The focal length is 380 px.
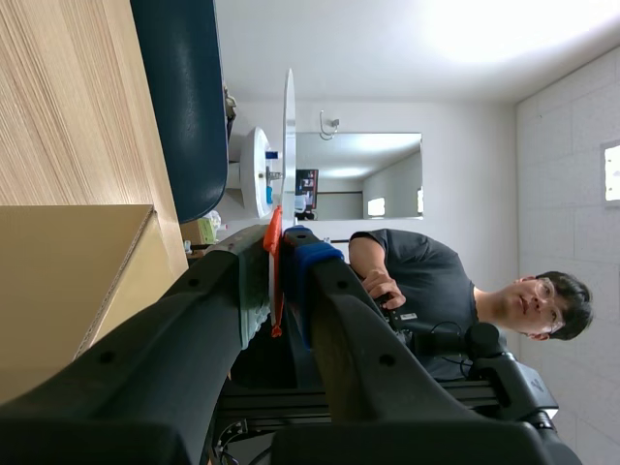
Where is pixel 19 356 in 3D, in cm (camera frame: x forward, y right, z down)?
(12.4, -9.8, 4.2)

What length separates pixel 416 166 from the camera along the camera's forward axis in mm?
2559

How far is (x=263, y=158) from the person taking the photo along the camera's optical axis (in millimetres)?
2311

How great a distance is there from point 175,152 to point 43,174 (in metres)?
0.285

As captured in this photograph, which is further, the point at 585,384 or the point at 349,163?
the point at 349,163

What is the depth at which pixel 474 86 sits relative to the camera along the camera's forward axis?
89.06 inches

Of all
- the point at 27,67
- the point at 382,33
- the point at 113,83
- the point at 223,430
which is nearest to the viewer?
the point at 27,67

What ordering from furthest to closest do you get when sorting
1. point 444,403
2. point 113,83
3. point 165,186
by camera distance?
point 165,186 > point 113,83 > point 444,403

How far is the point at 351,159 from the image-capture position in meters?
2.694

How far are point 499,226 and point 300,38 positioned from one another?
1.742m

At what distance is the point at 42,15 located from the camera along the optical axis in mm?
257

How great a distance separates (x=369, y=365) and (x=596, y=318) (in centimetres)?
242.1

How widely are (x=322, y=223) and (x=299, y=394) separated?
5.813 feet

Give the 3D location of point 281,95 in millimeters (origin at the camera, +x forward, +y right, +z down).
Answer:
(2369, -216, -844)

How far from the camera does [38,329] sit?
13.2cm

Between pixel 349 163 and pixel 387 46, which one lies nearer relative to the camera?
pixel 387 46

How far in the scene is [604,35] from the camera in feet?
5.541

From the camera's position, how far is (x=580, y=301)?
972 mm

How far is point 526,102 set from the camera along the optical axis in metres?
2.413

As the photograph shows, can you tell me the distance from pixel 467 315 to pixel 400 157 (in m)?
1.773

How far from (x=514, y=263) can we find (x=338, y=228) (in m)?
1.211

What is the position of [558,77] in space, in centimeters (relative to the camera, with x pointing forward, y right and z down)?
(212.7, 137.9, -86.6)

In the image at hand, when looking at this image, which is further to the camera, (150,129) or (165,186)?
(165,186)
